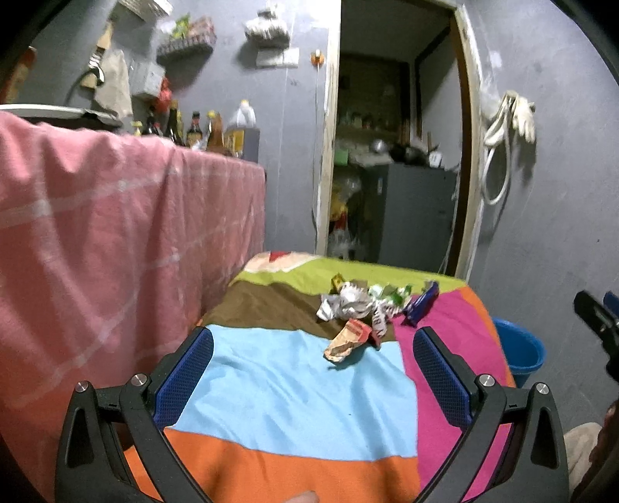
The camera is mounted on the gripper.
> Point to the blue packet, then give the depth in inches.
(421, 304), 12.9in
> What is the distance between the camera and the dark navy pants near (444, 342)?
I'd need a view that shows the dark navy pants, and this one doesn't.
